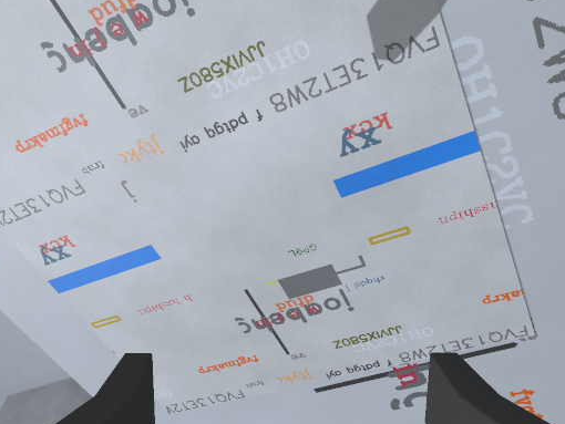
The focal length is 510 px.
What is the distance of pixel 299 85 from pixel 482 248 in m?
0.108

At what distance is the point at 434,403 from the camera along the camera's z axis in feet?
0.399

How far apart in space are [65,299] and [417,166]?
0.186 m

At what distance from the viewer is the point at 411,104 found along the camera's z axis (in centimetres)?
18.9

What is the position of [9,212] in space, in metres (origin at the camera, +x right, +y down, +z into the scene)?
(-0.126, 0.000, 0.229)

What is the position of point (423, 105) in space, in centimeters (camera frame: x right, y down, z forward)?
(5.2, -3.9, 18.9)

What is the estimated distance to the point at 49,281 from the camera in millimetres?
254

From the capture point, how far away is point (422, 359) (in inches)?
10.62

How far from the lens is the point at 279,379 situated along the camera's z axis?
287 millimetres

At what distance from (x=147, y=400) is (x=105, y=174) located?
123 millimetres

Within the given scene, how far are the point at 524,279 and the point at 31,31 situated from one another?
228mm

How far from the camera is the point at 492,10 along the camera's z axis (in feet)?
0.556

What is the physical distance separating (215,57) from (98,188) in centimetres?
8.1

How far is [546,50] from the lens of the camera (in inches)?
6.94

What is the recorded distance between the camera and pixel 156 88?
0.190 m

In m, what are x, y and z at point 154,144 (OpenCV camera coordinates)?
(-0.052, -0.027, 0.204)

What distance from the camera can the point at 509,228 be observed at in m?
0.220
